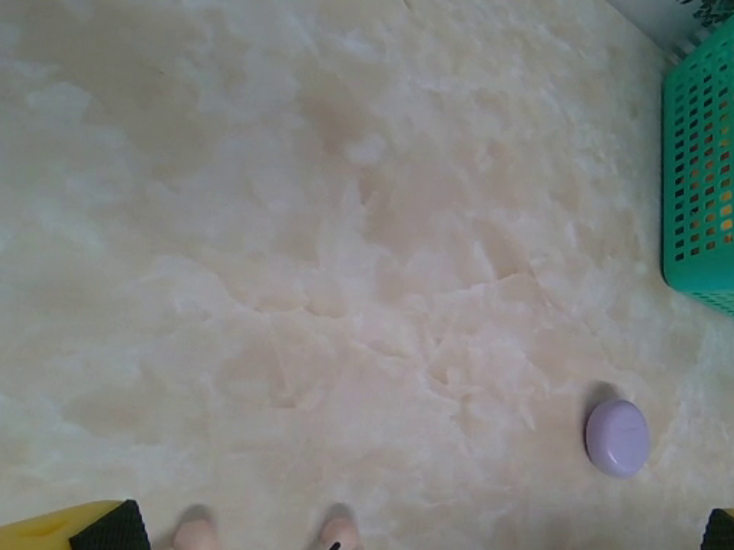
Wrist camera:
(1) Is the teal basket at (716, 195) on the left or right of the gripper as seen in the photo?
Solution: right
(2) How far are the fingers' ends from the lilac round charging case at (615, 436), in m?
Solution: around 0.281 m
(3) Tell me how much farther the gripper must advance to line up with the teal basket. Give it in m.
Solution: around 0.330 m
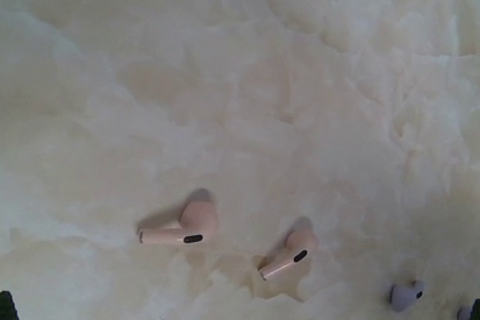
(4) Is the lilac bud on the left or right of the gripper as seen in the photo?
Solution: right
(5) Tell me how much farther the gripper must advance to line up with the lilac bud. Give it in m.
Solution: around 0.139 m
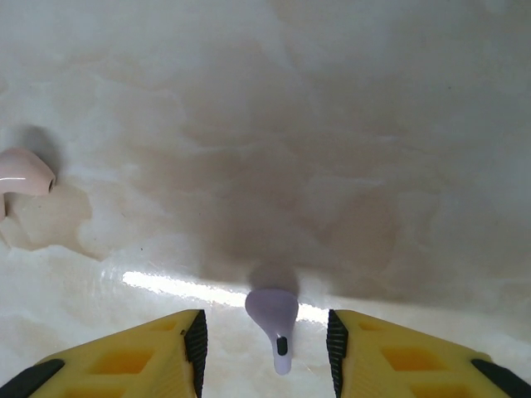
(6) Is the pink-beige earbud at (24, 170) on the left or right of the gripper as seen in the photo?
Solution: left
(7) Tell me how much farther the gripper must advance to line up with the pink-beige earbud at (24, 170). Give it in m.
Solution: around 0.021 m
